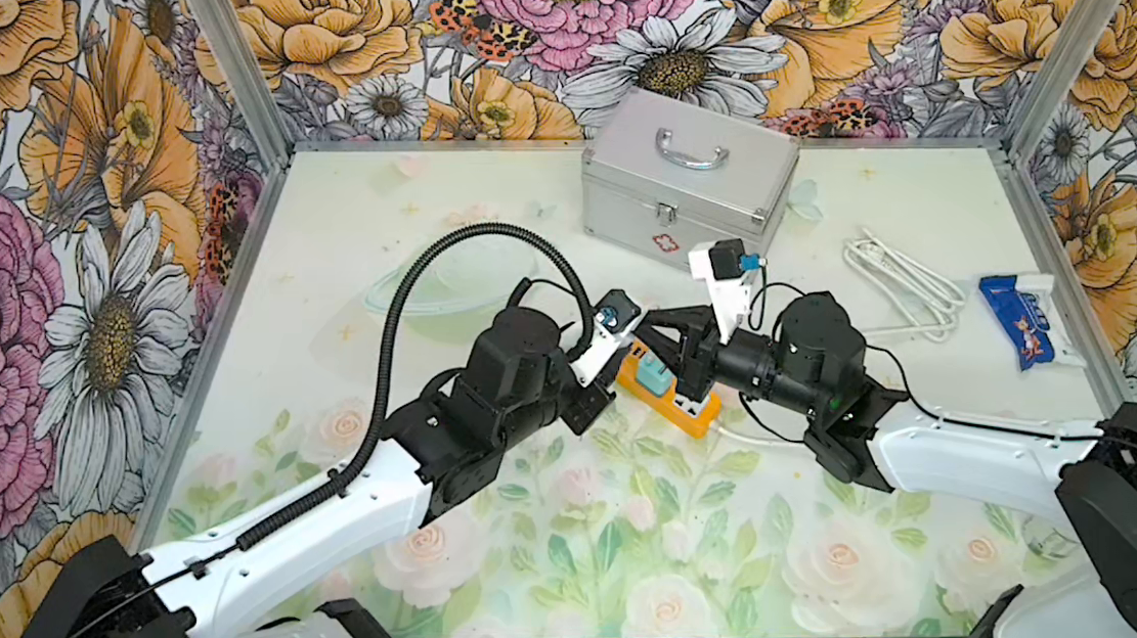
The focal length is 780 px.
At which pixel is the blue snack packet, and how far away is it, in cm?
(1023, 317), 99.6 cm
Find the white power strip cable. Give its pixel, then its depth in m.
(928, 303), 1.031 m
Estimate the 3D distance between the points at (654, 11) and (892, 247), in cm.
46.8
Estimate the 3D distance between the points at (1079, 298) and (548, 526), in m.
0.814
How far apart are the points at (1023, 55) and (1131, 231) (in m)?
0.302
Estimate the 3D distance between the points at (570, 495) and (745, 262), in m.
0.368
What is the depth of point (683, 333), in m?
0.746
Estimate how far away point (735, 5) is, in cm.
108.1
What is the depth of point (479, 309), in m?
1.058
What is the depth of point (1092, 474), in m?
0.469
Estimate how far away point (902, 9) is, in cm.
108.8
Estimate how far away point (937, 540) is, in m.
0.851
